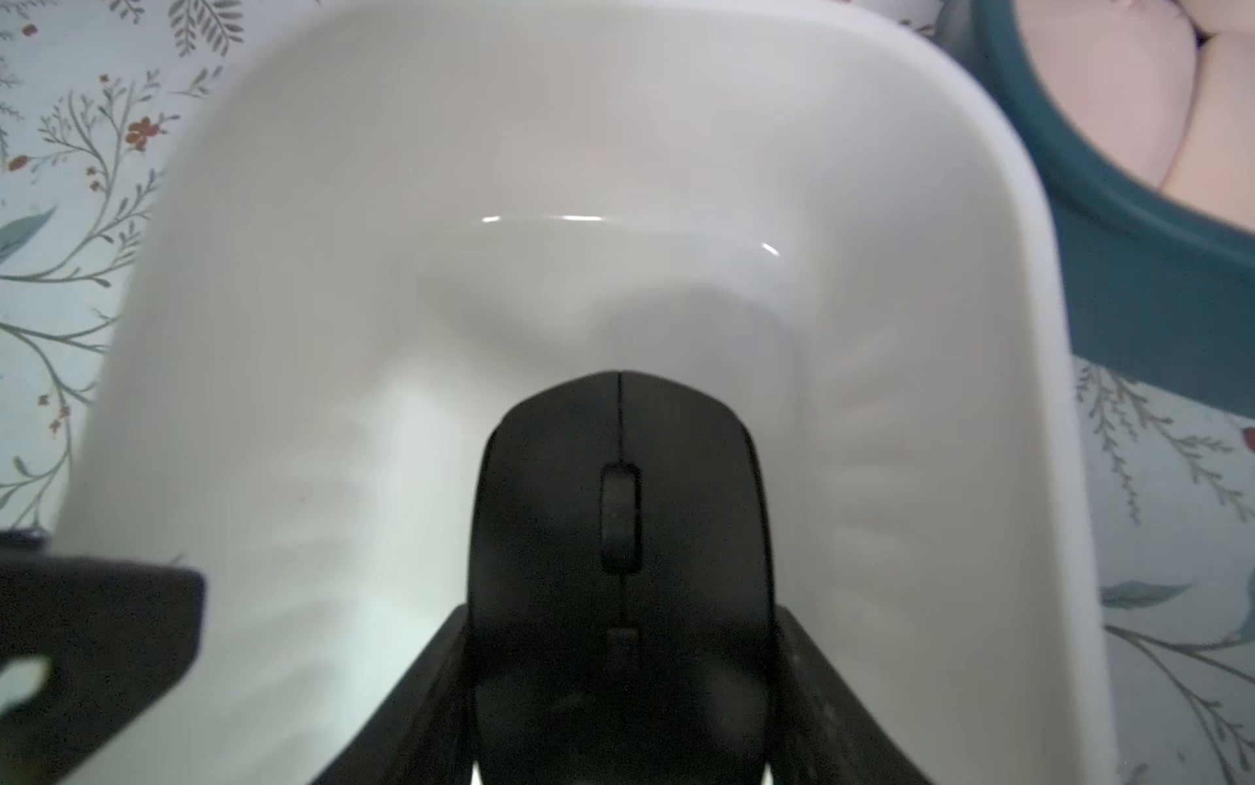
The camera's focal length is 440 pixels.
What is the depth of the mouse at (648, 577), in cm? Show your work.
Real span: about 6.1 cm
Edge pixels: (468, 577), (771, 577)
Span in pixels = 771 - 468 = 303 px
Depth = focal length * real span / span in pixels = 440 * 6.1 / 303 = 8.9 cm
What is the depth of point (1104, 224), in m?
0.08
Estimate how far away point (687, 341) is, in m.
0.14
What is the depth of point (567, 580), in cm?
8.5
